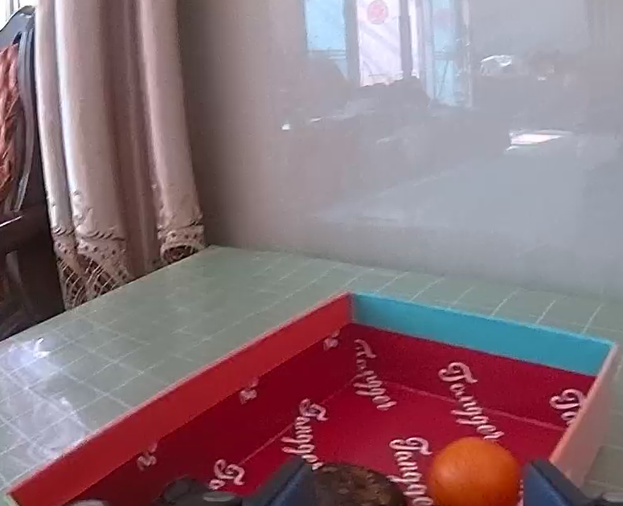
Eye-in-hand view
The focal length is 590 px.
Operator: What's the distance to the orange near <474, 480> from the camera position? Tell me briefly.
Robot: 21.8 centimeters, roughly.
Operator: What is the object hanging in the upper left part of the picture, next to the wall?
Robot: It is a beige-pink curtain with a decorative lower edge.
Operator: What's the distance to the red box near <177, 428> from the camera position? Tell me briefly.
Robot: Around 26.5 centimeters.
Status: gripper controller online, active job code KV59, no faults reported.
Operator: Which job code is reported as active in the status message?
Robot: The active job code is KV59.
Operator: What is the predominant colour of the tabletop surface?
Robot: Pale green
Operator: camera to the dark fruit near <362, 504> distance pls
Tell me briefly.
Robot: Depth: 22.0 centimeters.
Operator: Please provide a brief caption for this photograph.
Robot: Orange and dark brown item in a red box
